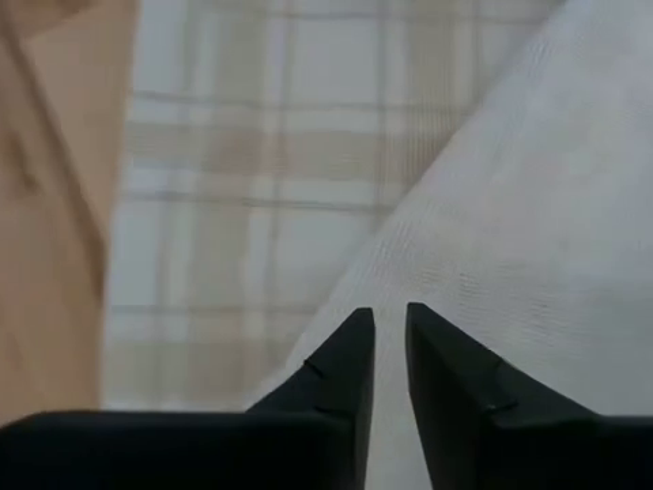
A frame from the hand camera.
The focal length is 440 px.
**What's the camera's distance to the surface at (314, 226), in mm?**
166 mm

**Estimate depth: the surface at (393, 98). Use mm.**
174 mm

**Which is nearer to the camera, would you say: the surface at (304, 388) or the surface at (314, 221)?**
the surface at (304, 388)

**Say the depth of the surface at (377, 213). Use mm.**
166 mm

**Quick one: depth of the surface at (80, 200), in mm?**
179 mm

